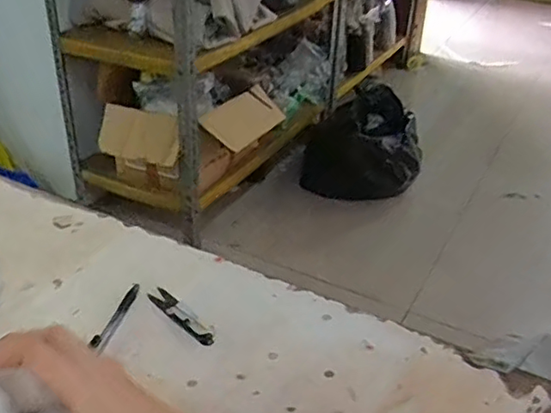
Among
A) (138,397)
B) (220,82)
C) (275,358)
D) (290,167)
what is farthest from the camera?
(290,167)

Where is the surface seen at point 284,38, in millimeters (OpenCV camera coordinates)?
(32, -591, 2167)

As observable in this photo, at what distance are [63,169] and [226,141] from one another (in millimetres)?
607

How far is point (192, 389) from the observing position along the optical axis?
0.548m

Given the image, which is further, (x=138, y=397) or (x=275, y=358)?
(x=275, y=358)

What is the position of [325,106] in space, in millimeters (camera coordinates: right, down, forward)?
(197, -396, 2453)

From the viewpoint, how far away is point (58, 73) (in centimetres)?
185.2

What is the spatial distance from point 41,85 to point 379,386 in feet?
5.530

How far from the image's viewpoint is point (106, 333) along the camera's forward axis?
59.8 cm

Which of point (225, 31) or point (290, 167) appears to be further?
point (290, 167)

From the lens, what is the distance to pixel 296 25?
2166 mm

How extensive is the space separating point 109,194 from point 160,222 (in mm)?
210

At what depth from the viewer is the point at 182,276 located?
67.0 centimetres

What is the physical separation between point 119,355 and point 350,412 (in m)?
0.221

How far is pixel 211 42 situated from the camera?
5.909 ft

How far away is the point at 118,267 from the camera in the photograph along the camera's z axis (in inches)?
26.87

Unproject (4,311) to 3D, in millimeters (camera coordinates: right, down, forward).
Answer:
(-280, 108, 617)

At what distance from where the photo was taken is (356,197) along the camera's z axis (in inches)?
91.14

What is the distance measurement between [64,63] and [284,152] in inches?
32.40

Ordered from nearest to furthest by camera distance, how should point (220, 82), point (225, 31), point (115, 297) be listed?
point (115, 297) → point (225, 31) → point (220, 82)

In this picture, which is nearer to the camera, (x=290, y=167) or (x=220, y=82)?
(x=220, y=82)

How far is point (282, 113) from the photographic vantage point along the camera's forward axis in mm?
2048

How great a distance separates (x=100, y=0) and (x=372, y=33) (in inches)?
56.25
